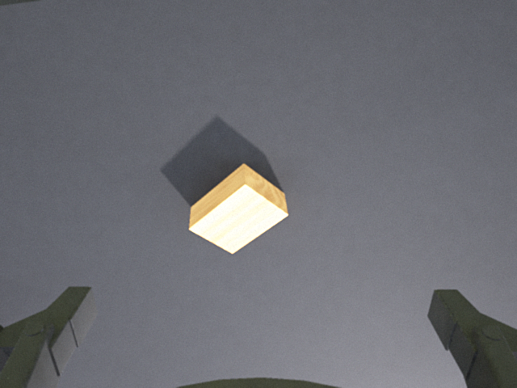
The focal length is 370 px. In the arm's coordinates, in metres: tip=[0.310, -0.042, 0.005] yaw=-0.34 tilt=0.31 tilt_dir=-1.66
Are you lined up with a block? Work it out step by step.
Block: pixel (237, 209)
Spot straight below the gripper: (250, 165)
Error right in the picture ≈ -0.007 m
Error up in the picture ≈ -0.014 m
Picture right, in the arm's axes = (cos(yaw), sin(yaw)) = (cos(-0.34), sin(-0.34)) = (0.943, -0.333)
Picture up, in the arm's axes = (-sin(yaw), cos(yaw)) = (0.333, 0.943)
Move = error right × picture right + error up × picture up = -0.007 × (0.943, -0.333) + (-0.014) × (0.333, 0.943) = (-0.011, -0.011) m
Goal = tip + move = (0.310, -0.042) + (-0.011, -0.011) = (0.299, -0.053) m
Distance to move = √((-0.011)² + (-0.011)²) = 0.016 m
Lined up (within 0.02 m)? 0.016 < 0.02, so yes
